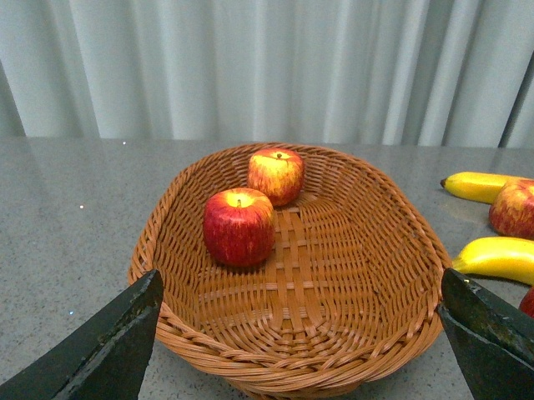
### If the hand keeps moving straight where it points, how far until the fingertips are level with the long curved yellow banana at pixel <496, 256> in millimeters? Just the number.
172

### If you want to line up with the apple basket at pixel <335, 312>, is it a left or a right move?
right

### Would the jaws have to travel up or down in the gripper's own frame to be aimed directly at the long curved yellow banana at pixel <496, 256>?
down

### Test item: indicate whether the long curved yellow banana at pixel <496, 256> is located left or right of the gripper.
right

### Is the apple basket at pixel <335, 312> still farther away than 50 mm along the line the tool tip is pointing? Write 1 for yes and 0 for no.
1

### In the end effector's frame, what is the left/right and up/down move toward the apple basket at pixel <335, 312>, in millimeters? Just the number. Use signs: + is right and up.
[46, -140]

